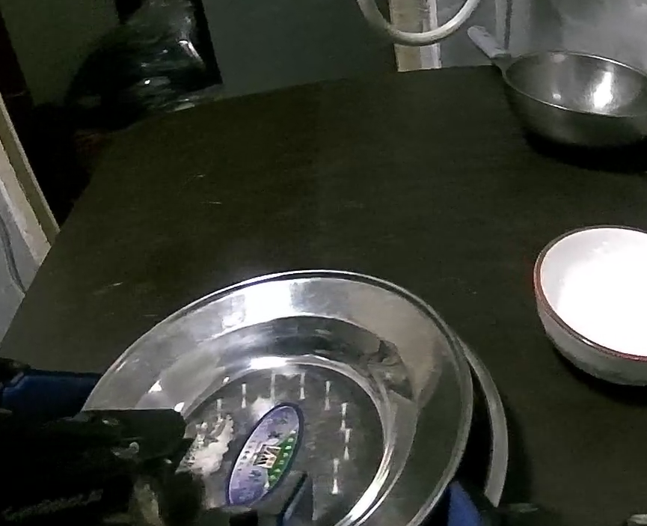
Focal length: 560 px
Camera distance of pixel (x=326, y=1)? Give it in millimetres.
1083 mm.
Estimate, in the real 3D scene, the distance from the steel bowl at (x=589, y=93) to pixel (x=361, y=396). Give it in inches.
13.1 in.
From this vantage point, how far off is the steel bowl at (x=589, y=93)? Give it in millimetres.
387 mm.
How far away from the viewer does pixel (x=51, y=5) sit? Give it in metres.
1.595 m.
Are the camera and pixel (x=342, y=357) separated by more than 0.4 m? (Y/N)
N.
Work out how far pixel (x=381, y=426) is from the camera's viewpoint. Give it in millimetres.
172 mm.
